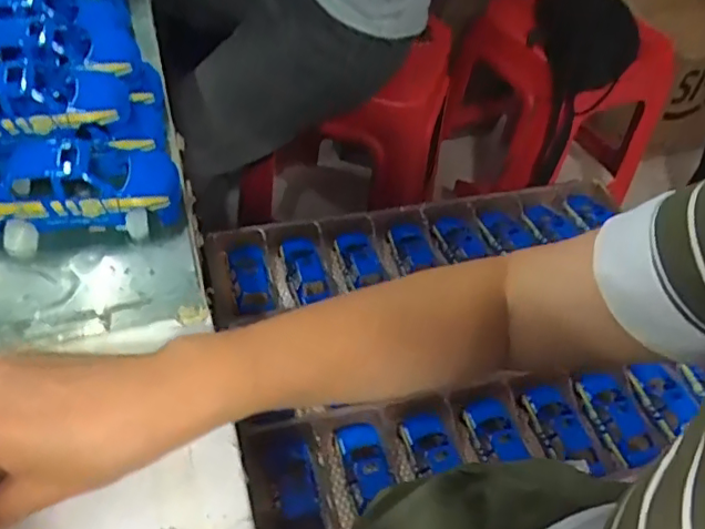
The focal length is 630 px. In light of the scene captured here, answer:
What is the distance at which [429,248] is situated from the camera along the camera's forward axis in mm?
953

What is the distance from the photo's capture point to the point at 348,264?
90.3 cm

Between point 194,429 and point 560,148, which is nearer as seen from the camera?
point 194,429

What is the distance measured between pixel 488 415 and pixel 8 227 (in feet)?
1.823

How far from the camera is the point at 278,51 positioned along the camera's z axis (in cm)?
99.0

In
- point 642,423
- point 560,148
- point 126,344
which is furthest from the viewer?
point 560,148

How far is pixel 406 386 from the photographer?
0.355 m

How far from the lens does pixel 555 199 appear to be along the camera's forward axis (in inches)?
41.34

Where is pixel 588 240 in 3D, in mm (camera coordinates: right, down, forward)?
(131, -14, 346)

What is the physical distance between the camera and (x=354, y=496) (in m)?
0.685

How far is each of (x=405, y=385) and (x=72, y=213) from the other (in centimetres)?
23.3

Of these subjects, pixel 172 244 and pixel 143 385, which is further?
pixel 172 244

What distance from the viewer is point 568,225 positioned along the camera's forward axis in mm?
988

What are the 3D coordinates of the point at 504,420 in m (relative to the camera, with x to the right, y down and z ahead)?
(0.183, 0.187, 0.749)

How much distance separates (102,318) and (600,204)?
3.032 feet

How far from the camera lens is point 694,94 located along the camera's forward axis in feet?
5.850

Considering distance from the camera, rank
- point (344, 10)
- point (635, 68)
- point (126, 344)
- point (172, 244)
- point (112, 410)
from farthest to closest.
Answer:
point (635, 68)
point (344, 10)
point (172, 244)
point (126, 344)
point (112, 410)

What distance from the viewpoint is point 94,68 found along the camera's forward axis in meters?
0.448

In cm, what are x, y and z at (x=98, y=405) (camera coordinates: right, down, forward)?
(-10.7, 5.9, 26.3)

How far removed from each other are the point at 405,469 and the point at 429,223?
411 millimetres

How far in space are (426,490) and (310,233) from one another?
19.85 inches

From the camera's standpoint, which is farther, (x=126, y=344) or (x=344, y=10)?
(x=344, y=10)

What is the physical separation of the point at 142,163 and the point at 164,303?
106 millimetres
